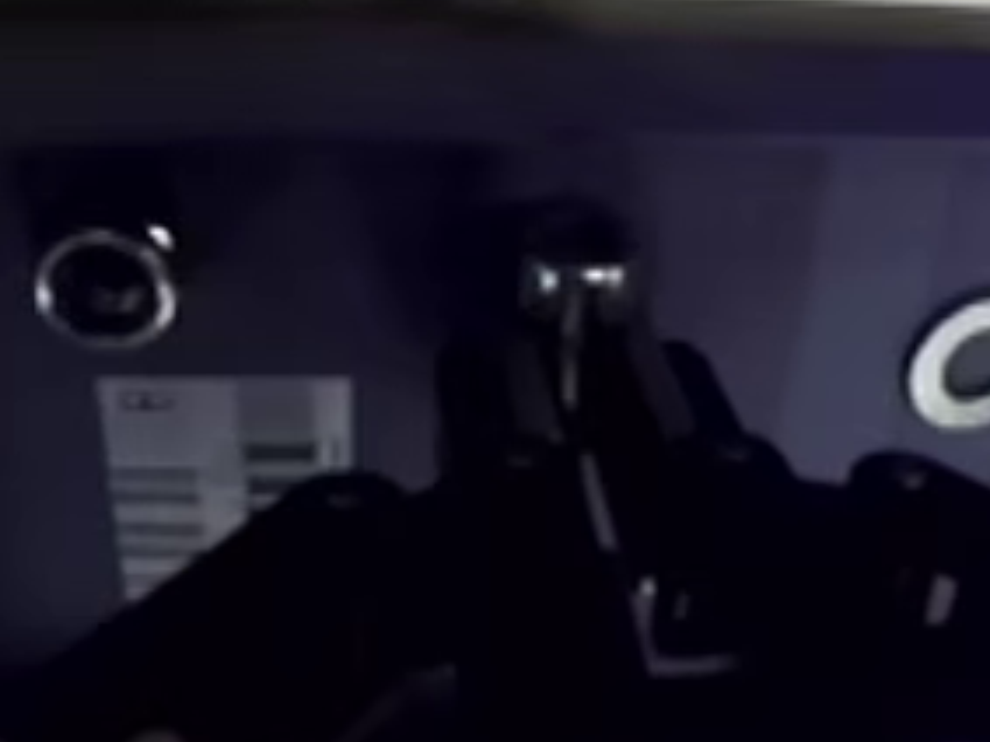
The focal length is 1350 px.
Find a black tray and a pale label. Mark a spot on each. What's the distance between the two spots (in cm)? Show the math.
Black tray: at (393, 120), depth ≈ 14.0 cm
Pale label: at (232, 453), depth ≈ 19.4 cm
Gap in the image plane ≈ 4.8 cm
Depth gap = 19.4 - 14.0 = 5.4 cm
Distance = √(gap in the image plane² + depth gap²) = √(4.8² + 5.4²) = 7.2 cm
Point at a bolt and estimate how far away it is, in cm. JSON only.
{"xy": [575, 271], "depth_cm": 16.4}
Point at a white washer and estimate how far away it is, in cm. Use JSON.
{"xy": [981, 365], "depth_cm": 18.4}
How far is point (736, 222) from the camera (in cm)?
17.4
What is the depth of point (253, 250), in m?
0.176
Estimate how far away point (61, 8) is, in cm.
16.7
